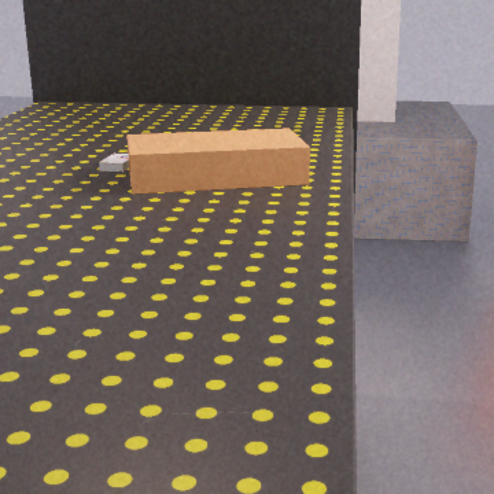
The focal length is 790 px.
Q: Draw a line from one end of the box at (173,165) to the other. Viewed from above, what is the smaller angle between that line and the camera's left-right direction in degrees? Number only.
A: 10
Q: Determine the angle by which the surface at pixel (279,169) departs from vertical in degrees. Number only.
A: 0
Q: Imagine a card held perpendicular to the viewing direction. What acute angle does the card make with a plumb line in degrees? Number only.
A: 20
